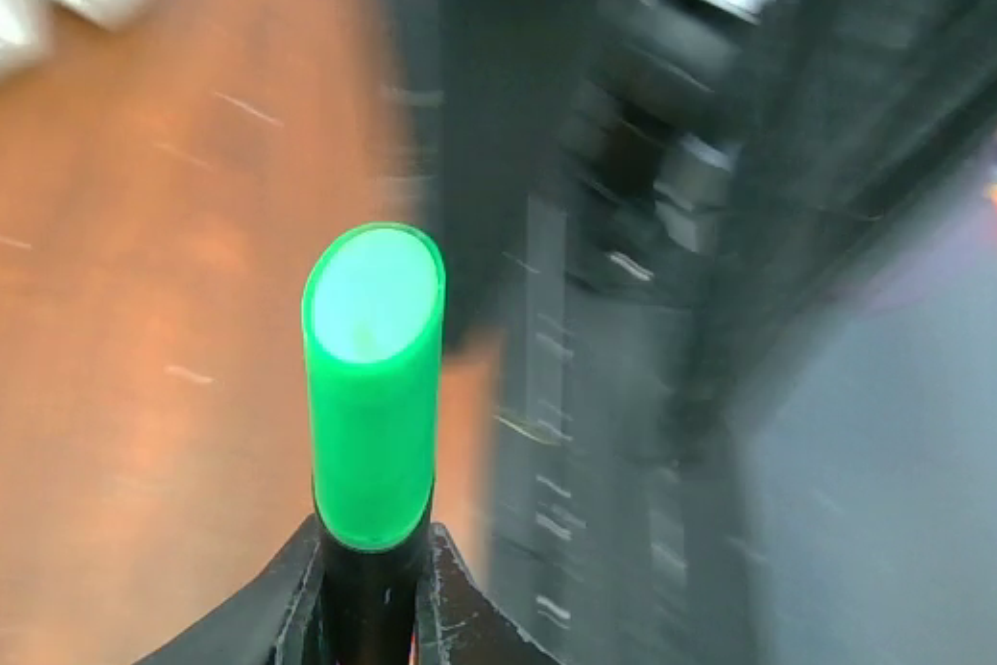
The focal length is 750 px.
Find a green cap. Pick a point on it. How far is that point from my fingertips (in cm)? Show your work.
Where the fingertips would meet: pixel (377, 535), depth ≈ 14.8 cm
Green cap: pixel (375, 291), depth ≈ 8.1 cm
Ahead = object depth - fingertip depth = 8.1 - 14.8 = -6.7 cm
Right of the fingertips ≈ 0.3 cm
Down from the fingertips ≈ -3.7 cm
Distance = sqrt(ahead^2 + right^2 + down^2) = sqrt((-6.7)^2 + 0.3^2 + (-3.7)^2) = 7.7 cm
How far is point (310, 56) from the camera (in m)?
0.530
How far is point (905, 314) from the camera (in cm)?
49.7
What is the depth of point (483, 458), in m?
0.399
